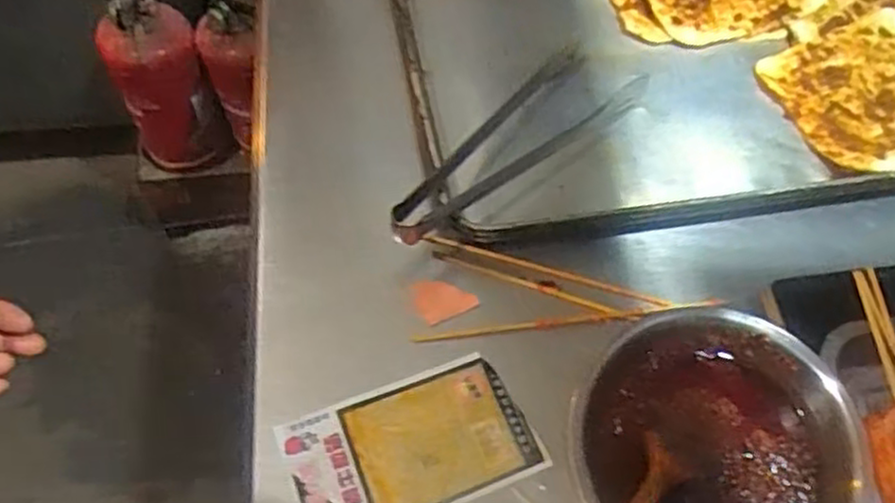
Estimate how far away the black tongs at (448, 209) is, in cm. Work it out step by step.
Edges: (395, 237), (645, 77)
Actual span ~ 26.1 cm
Span in the image = sqrt((645 - 395)**2 + (237 - 77)**2) = 297 px
Focal length ~ 730 px
Distance = focal length * actual span / span in the image = 730 * 26.1 / 297 = 64.2 cm
